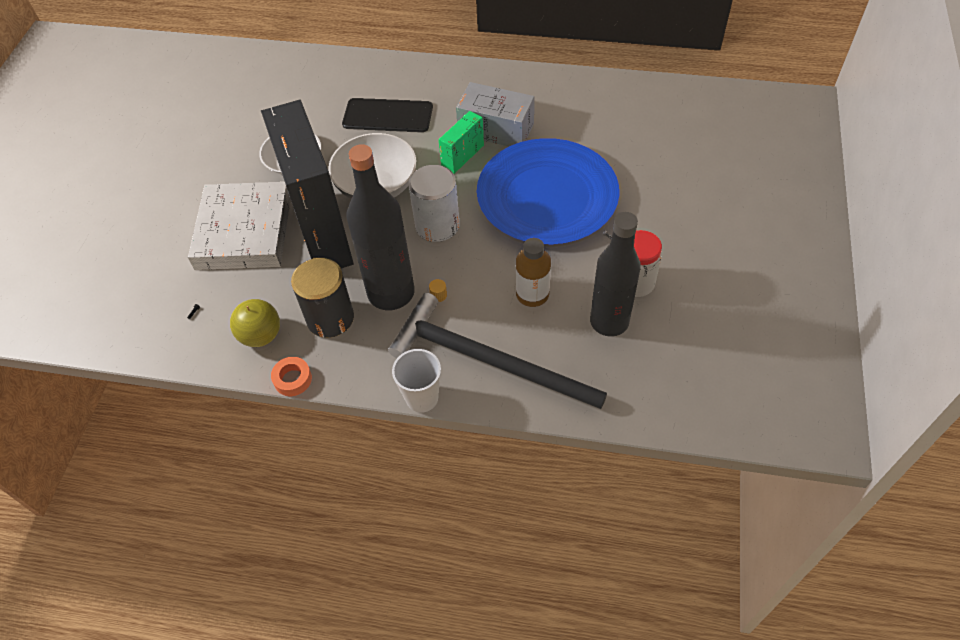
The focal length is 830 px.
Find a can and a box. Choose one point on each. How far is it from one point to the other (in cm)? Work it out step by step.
Can: pixel (434, 202), depth ≈ 127.2 cm
Box: pixel (240, 226), depth ≈ 134.7 cm
Offset in the image plane ≈ 32.2 cm
Depth offset = 134.7 − 127.2 = 7.5 cm
Distance = √(offset in the image plane² + depth offset²) = √(32.2² + 7.5²) = 33.1 cm
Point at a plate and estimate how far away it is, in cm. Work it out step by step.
Position in the image: (548, 190)
Edges: (477, 191), (618, 191)
Size in pixels = 618 − 477 = 141 px
Actual size ≈ 23.6 cm
Distance from the camera = focal length × actual size ÷ size in pixels = 830 × 23.6 ÷ 141 = 138.9 cm
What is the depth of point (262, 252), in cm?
131.5
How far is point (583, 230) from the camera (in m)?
1.336
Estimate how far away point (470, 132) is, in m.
1.411
